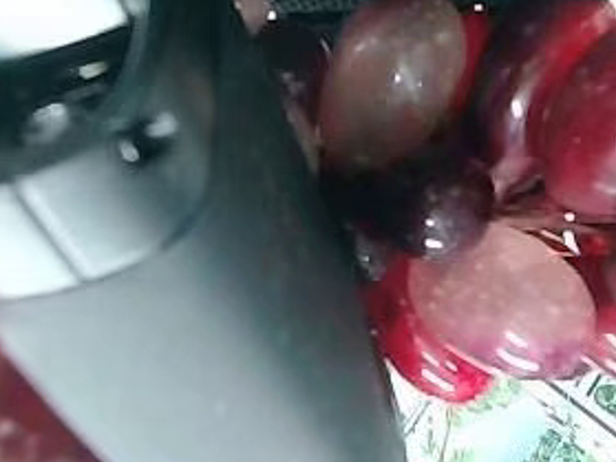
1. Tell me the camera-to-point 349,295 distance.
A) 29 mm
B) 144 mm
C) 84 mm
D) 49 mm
C
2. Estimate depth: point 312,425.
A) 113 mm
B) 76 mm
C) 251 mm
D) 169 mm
B
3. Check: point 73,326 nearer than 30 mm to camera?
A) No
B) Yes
A
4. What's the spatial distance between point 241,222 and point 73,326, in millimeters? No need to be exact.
17 mm
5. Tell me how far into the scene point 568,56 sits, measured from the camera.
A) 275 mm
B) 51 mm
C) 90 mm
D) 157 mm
C
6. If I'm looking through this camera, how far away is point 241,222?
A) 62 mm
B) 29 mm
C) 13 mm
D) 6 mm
A
